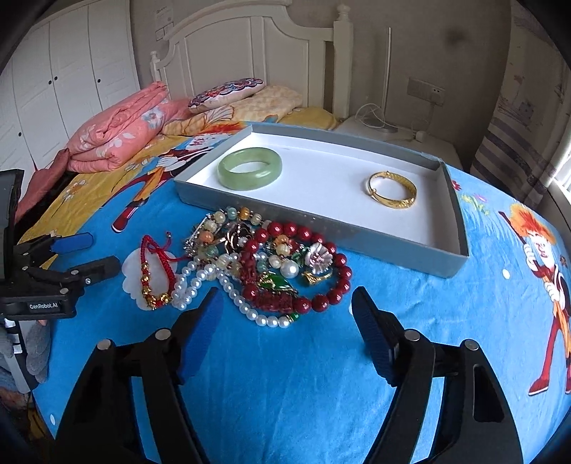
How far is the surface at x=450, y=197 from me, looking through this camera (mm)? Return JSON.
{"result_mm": 188}
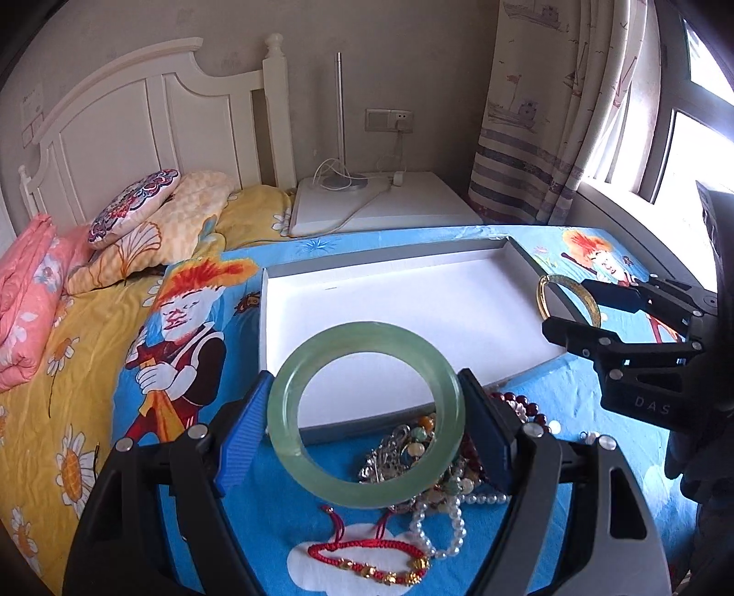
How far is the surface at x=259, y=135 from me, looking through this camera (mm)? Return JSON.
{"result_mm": 794}
